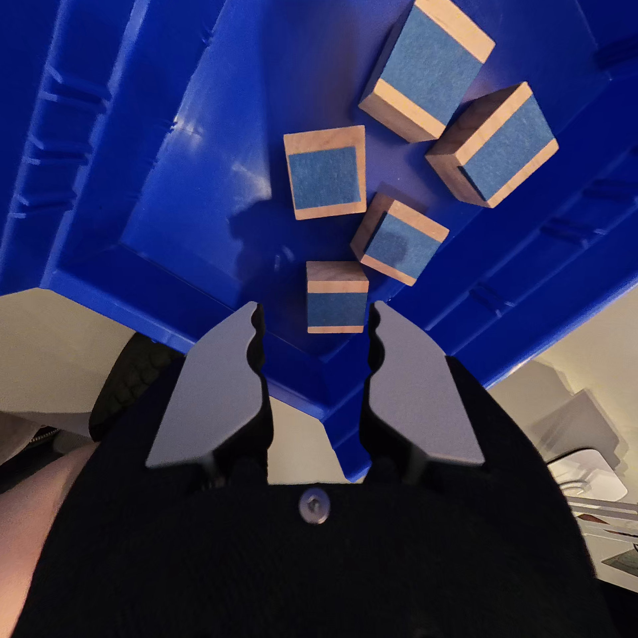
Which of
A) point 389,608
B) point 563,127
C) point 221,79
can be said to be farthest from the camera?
point 563,127

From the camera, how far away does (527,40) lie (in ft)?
0.466

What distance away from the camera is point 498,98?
0.429 ft

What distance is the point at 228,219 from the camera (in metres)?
0.178

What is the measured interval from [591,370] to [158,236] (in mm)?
420

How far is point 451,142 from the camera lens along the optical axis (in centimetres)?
14.4

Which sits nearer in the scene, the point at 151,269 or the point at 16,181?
the point at 16,181

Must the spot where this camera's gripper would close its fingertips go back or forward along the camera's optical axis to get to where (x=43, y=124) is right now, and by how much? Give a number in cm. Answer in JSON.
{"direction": "back", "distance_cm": 5.4}

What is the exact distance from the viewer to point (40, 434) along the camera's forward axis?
471mm

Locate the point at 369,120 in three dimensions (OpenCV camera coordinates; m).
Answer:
(0.029, -0.115, 0.156)

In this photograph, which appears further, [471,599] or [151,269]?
[151,269]

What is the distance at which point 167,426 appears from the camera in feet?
0.227

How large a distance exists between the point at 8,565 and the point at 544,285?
1.231 feet

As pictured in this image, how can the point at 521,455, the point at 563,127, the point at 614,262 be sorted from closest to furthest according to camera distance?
1. the point at 521,455
2. the point at 614,262
3. the point at 563,127

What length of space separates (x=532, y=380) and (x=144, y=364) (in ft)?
1.220

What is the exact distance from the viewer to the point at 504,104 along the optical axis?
0.125 metres

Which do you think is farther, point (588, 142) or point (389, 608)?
point (588, 142)

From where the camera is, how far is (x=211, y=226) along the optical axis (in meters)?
0.180

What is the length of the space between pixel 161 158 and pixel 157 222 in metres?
0.039

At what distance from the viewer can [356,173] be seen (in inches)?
5.28

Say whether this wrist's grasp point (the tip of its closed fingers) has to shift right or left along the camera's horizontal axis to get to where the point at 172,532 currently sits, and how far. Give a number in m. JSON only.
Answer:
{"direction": "left", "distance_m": 0.024}

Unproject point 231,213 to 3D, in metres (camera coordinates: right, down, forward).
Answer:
(-0.058, -0.070, 0.177)

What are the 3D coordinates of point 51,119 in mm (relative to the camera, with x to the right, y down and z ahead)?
(-92, -69, 93)

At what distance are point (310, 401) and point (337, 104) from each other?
192 millimetres

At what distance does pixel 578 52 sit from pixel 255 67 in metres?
0.175

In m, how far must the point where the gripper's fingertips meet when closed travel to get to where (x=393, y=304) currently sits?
0.089

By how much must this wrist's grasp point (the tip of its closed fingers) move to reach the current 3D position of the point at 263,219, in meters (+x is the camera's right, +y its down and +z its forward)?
(-0.036, -0.061, 0.034)
